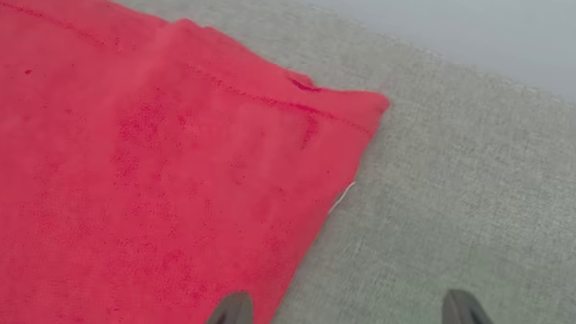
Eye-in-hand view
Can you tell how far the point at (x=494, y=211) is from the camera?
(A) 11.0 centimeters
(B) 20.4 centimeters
B
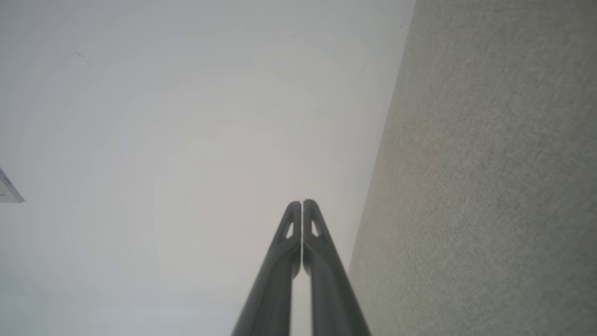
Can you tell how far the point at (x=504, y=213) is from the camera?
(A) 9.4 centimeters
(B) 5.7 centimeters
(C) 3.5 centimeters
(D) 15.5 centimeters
D
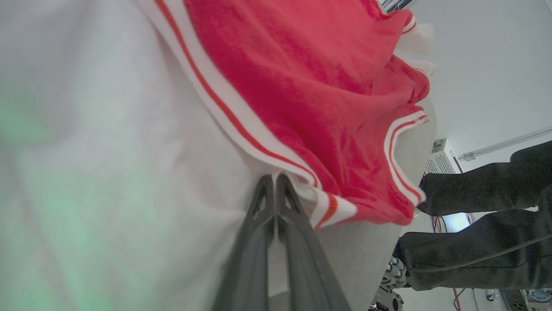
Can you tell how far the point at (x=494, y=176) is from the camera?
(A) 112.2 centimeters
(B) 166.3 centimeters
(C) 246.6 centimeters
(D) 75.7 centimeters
D
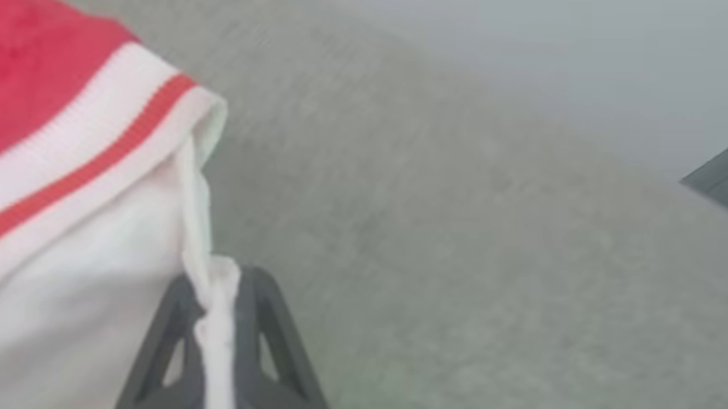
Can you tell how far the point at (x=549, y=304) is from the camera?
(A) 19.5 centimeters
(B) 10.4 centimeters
A
